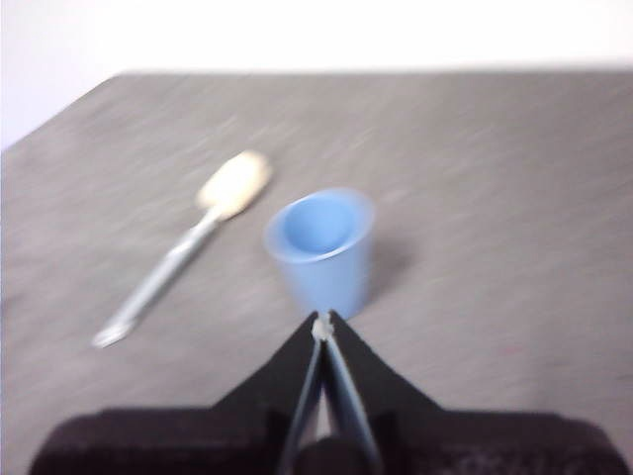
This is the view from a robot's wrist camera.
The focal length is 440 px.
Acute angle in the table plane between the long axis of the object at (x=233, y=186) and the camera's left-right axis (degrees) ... 58°
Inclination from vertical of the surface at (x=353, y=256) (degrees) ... 8°
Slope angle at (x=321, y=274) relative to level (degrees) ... 84°
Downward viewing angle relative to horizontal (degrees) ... 43°
